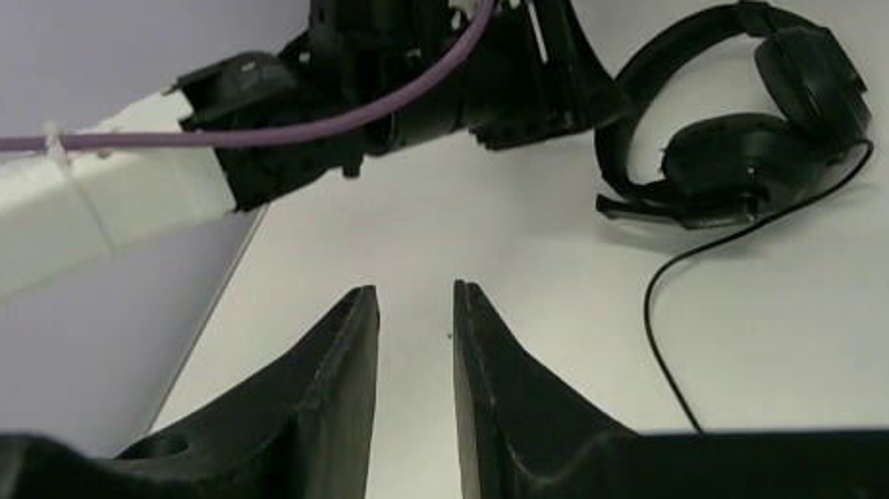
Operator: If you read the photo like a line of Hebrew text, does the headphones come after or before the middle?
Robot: before
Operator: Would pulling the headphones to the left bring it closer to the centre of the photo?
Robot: yes
